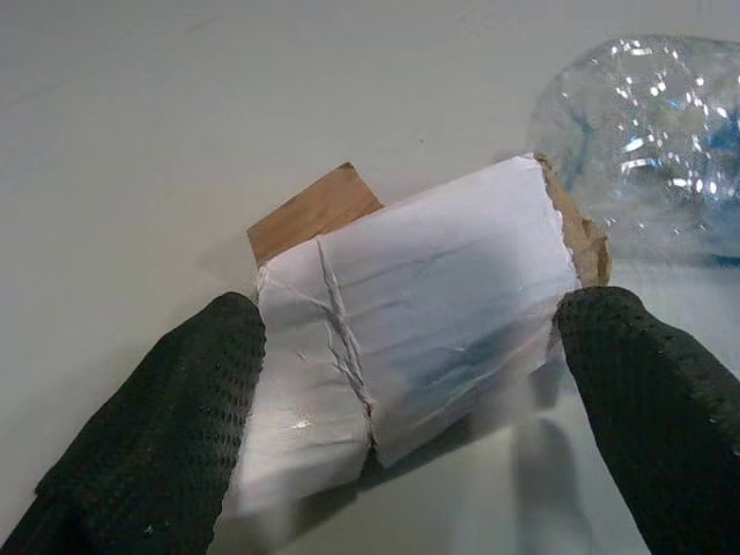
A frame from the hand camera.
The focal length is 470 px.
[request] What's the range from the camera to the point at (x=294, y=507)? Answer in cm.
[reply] The camera is 10.7 cm from the point at (x=294, y=507).
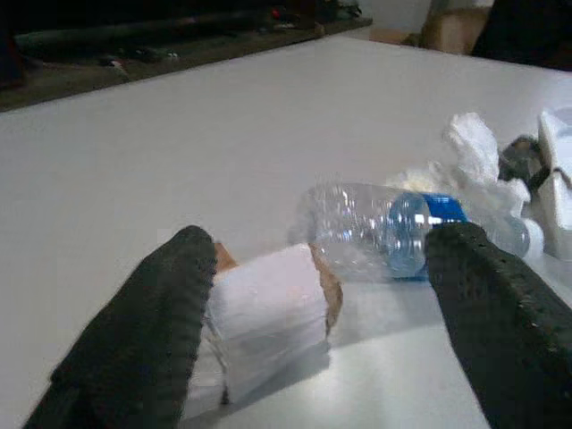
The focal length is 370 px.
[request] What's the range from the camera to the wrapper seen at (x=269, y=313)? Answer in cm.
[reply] The camera is 16.6 cm from the wrapper seen at (x=269, y=313).
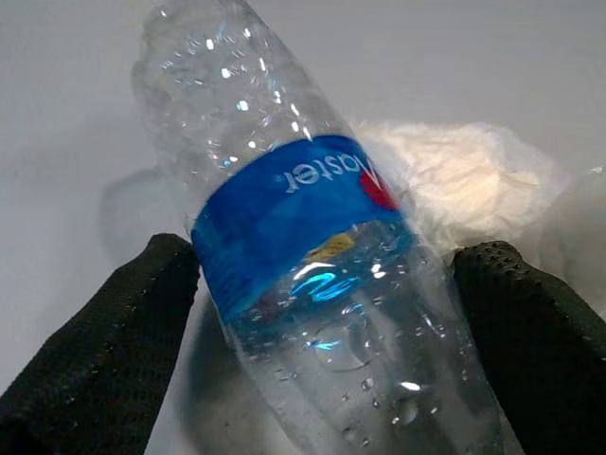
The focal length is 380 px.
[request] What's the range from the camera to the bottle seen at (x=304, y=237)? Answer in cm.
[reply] The camera is 7.6 cm from the bottle seen at (x=304, y=237).
